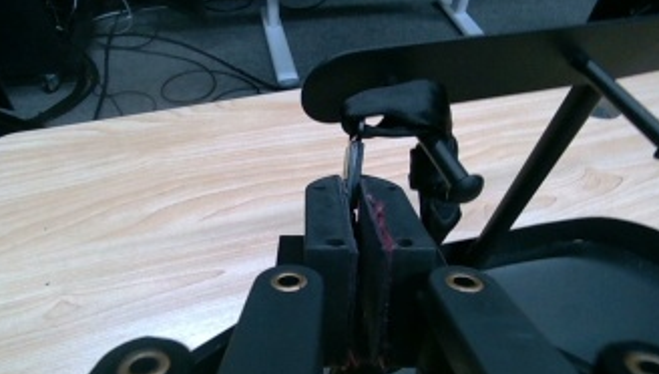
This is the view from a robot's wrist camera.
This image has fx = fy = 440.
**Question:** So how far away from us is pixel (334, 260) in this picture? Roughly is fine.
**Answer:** 8 cm

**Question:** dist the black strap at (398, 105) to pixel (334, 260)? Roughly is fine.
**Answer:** 4 cm

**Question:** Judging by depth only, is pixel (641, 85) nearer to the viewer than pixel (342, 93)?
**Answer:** no

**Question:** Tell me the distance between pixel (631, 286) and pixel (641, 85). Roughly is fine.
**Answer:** 25 cm

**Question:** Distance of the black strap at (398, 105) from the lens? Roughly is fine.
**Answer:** 10 cm

